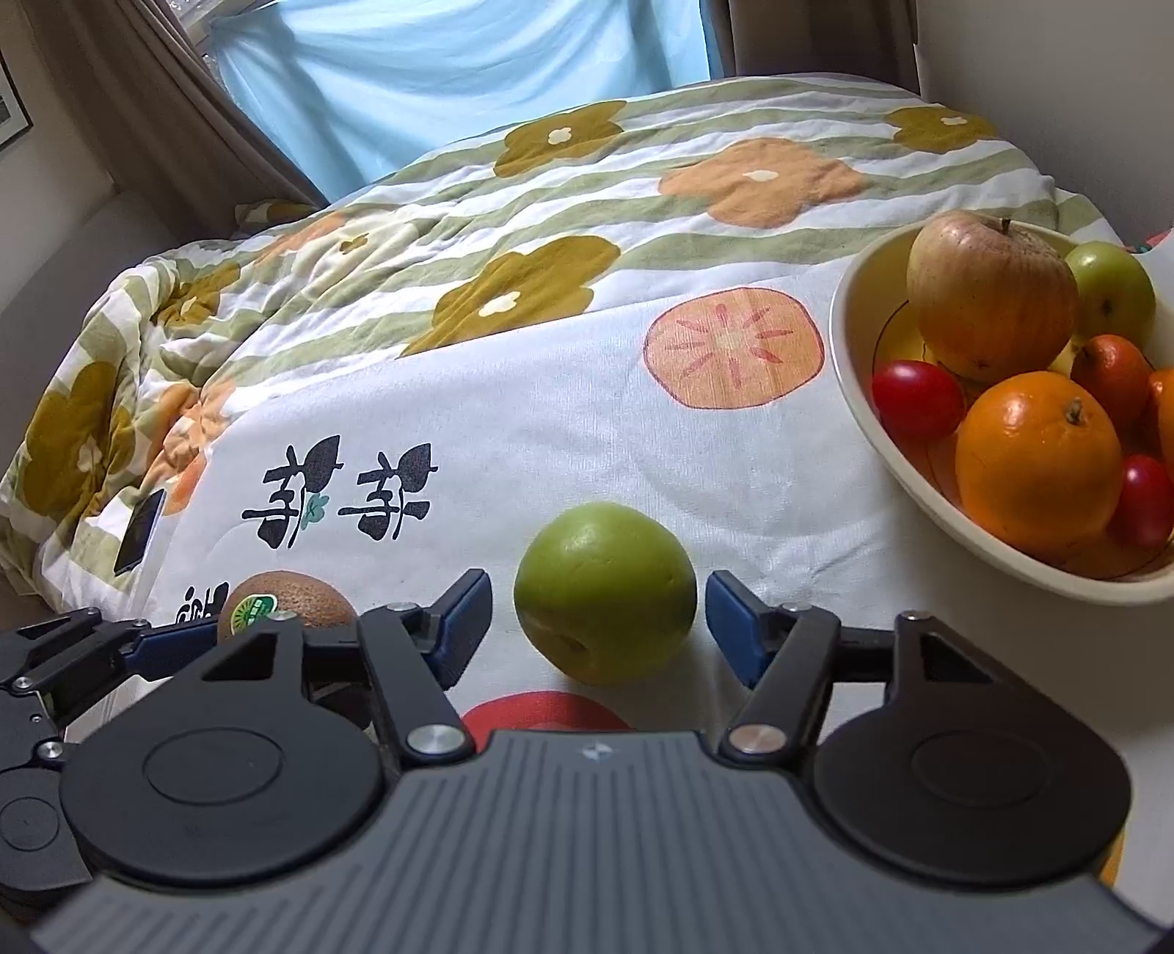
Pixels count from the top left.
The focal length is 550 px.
For the green apple at column 605, row 588, the width is 5 cm.
A straight line from the green apple at column 605, row 588 to the bowl at column 874, row 329 would be 16 cm long.
The bowl has a depth from the camera of 20 cm.
Comparing the green apple at column 605, row 588 with the small red fruit at column 919, row 398, the object at greater depth is the small red fruit.
The depth of the brown kiwi is 15 cm.
